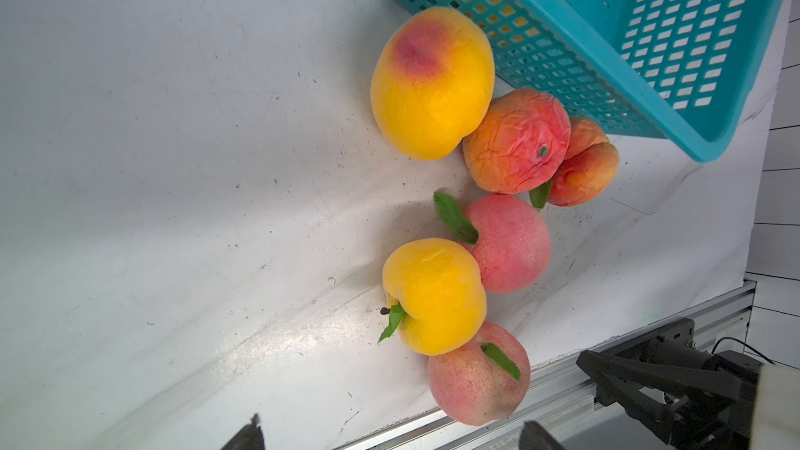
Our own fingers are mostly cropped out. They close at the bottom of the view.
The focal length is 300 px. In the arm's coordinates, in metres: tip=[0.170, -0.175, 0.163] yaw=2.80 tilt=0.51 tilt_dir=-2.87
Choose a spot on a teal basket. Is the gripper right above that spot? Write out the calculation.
Teal basket: at (649, 65)
Spot straight below the gripper: (300, 300)
Gap right in the picture ≈ 0.303 m
Gap up in the picture ≈ 0.178 m
Picture right, in the arm's axes = (cos(yaw), sin(yaw)) = (cos(2.80), sin(2.80)) = (-0.942, 0.335)
Picture up, in the arm's axes = (-sin(yaw), cos(yaw)) = (-0.335, -0.942)
Move = gap right * picture right + gap up * picture up = 0.303 * (-0.942, 0.335) + 0.178 * (-0.335, -0.942) = (-0.345, -0.066) m
Goal = tip + move = (0.170, -0.175) + (-0.345, -0.066) = (-0.175, -0.241) m
Distance to move = sqrt((-0.345)^2 + (-0.066)^2) = 0.351 m
Lined up (within 0.02 m)? 0.351 >= 0.02, so no
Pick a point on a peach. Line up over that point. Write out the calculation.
Peach: at (476, 391)
Spot straight below the gripper: (300, 300)
Gap right in the picture ≈ 0.107 m
Gap up in the picture ≈ -0.057 m
Picture right, in the arm's axes = (cos(yaw), sin(yaw)) = (cos(2.80), sin(2.80)) = (-0.942, 0.335)
Picture up, in the arm's axes = (-sin(yaw), cos(yaw)) = (-0.335, -0.942)
Move = gap right * picture right + gap up * picture up = 0.107 * (-0.942, 0.335) + (-0.057) * (-0.335, -0.942) = (-0.082, 0.090) m
Goal = tip + move = (0.170, -0.175) + (-0.082, 0.090) = (0.088, -0.085) m
Distance to move = sqrt((-0.082)^2 + 0.090^2) = 0.122 m
Lined up before the move (within 0.02 m)? 0.122 >= 0.02, so no
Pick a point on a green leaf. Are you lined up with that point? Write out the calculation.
Green leaf: at (446, 206)
Spot straight below the gripper: (300, 300)
Gap right in the picture ≈ 0.121 m
Gap up in the picture ≈ 0.064 m
Picture right, in the arm's axes = (cos(yaw), sin(yaw)) = (cos(2.80), sin(2.80)) = (-0.942, 0.335)
Picture up, in the arm's axes = (-sin(yaw), cos(yaw)) = (-0.335, -0.942)
Move = gap right * picture right + gap up * picture up = 0.121 * (-0.942, 0.335) + 0.064 * (-0.335, -0.942) = (-0.135, -0.020) m
Goal = tip + move = (0.170, -0.175) + (-0.135, -0.020) = (0.035, -0.195) m
Distance to move = sqrt((-0.135)^2 + (-0.020)^2) = 0.136 m
Lined up (within 0.02 m)? 0.136 >= 0.02, so no
